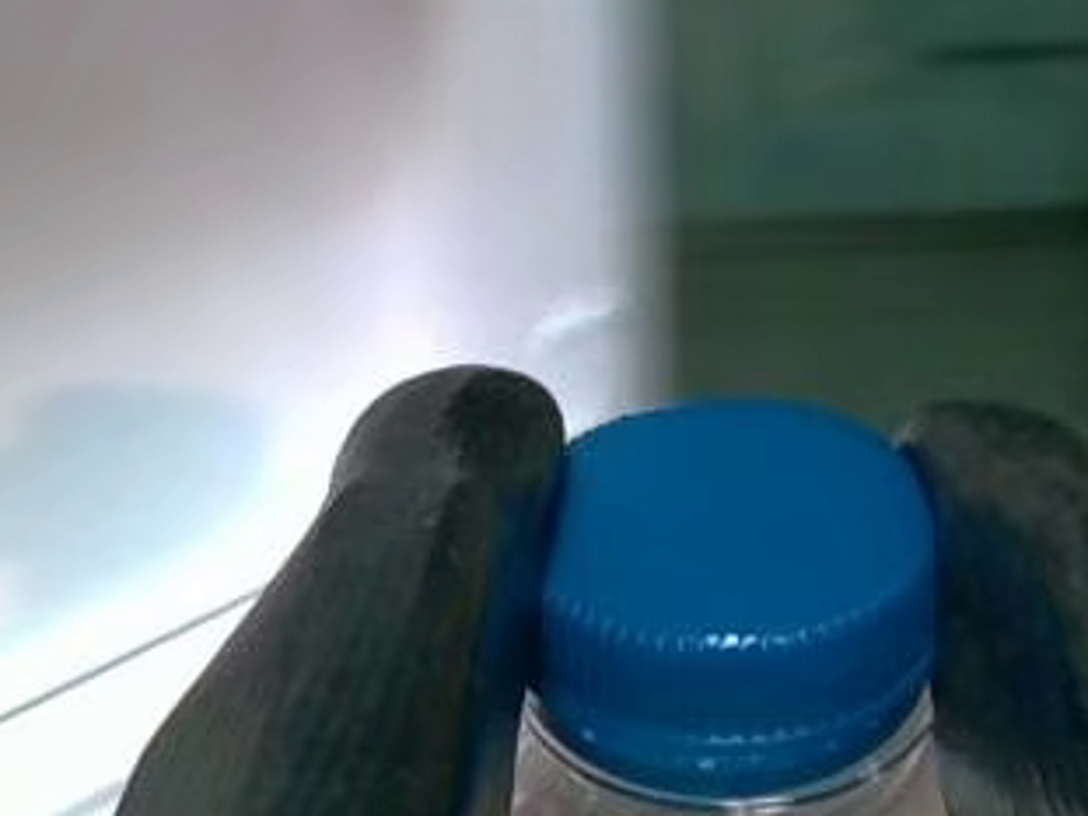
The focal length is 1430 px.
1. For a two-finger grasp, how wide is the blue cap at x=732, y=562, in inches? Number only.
0.9
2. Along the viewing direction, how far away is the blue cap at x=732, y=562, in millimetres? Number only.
86
